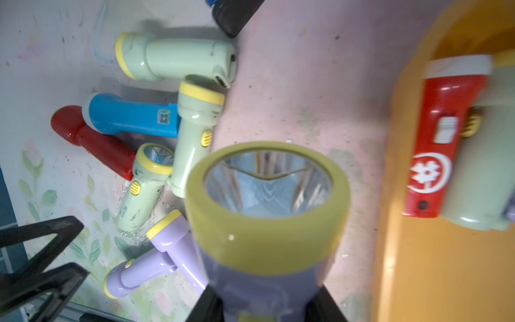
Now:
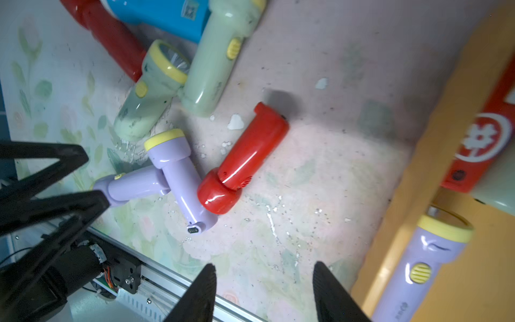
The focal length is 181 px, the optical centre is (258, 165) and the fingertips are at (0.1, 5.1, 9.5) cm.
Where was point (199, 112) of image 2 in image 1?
[187, 194]
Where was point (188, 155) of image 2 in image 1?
[187, 231]
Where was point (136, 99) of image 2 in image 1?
[132, 196]
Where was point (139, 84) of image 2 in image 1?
[132, 184]
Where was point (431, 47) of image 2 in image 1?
[368, 98]
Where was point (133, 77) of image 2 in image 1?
[126, 177]
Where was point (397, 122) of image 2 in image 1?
[360, 162]
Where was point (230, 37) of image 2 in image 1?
[201, 131]
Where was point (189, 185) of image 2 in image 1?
[193, 257]
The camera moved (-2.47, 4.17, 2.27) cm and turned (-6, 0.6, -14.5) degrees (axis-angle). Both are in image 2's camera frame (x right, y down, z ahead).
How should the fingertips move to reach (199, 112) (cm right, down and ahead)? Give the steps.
In image 1: (187, 194)
Lens distortion: small, but non-square pixels can throw off triangulation
Estimated depth ≈ 19.2 cm
Right of the camera ≈ -6.2 cm
Down from the camera ≈ -5.2 cm
From the fingertips = (right, down, depth) − fingertips = (-6.2, -5.2, 19.2) − (0.1, 5.1, 9.5) = (-6.3, -10.3, 9.7) cm
Between the fingers? no
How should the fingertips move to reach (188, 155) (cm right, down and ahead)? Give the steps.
In image 1: (187, 231)
Lens distortion: small, but non-square pixels can throw off triangulation
Estimated depth ≈ 22.3 cm
Right of the camera ≈ -8.7 cm
Down from the camera ≈ -1.1 cm
From the fingertips = (right, down, depth) − fingertips = (-8.7, -1.1, 22.3) − (0.1, 5.1, 9.5) = (-8.8, -6.2, 12.8) cm
Between the fingers? no
